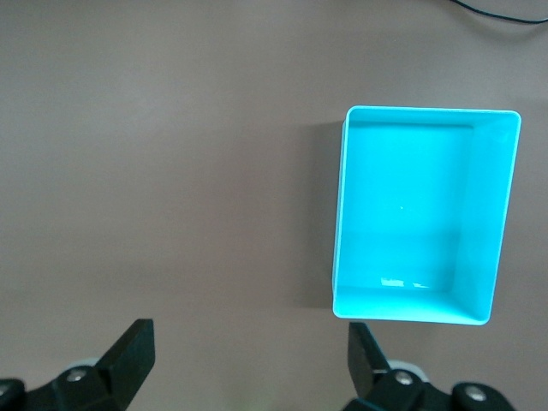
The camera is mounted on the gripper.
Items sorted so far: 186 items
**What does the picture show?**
An empty bright blue rectangular bin sits on a plain grey-brown surface, with black gripper fingers at the bottom edge.

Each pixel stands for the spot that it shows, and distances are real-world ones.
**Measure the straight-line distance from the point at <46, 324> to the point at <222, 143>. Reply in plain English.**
The distance is about 510mm.

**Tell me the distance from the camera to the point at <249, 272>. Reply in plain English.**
Somewhere near 617mm.

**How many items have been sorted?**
So far, 186 items have been sorted.

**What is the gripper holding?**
The gripper doesn't appear to be holding anything.

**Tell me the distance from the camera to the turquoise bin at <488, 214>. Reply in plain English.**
Maybe 514mm.

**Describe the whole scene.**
A plain grey-brown surface fills the view, with an empty bright blue bin on the right side. Two black gripper fingers reach in from the bottom, and a thin dark cable crosses the top right corner.

